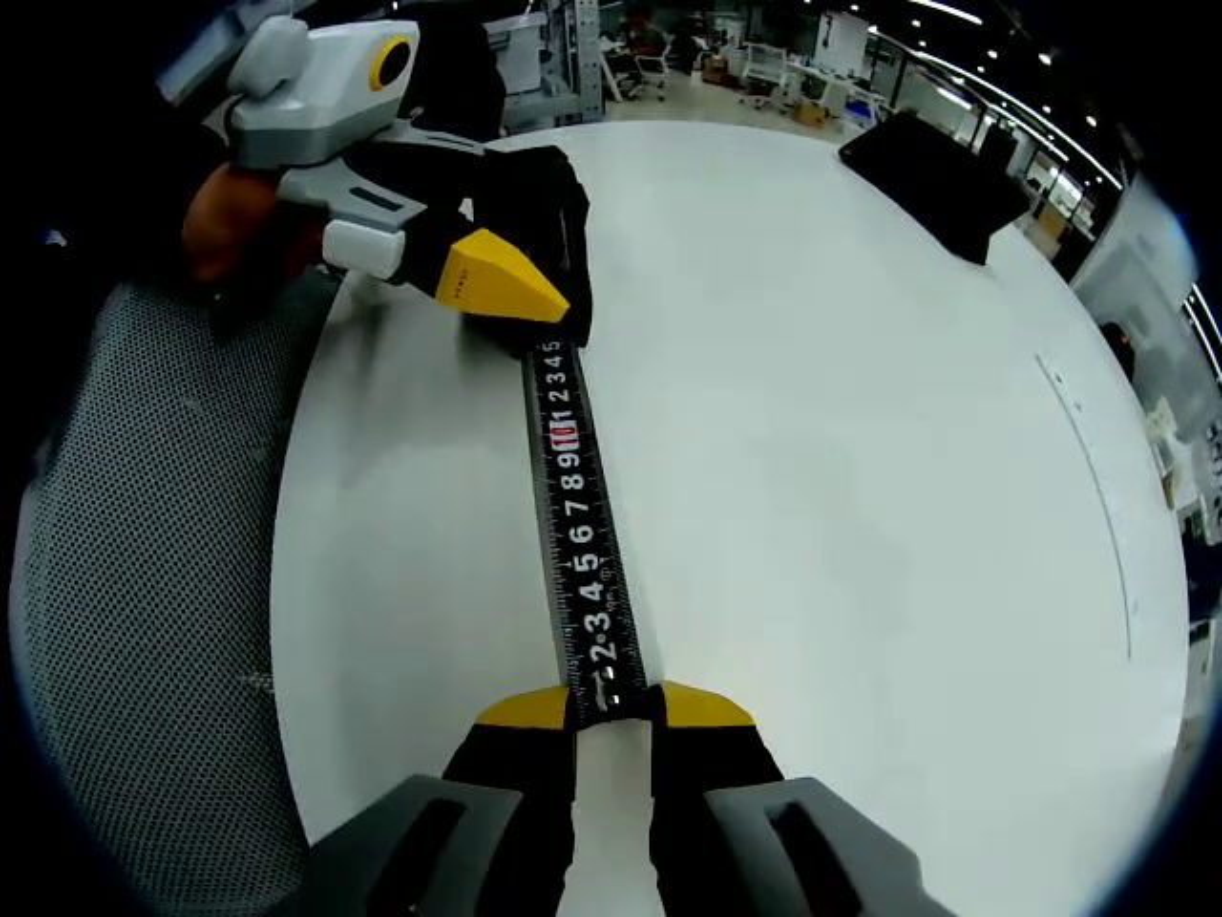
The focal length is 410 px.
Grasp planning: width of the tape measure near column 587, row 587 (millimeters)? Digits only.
22

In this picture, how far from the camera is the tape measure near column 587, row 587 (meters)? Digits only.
0.120

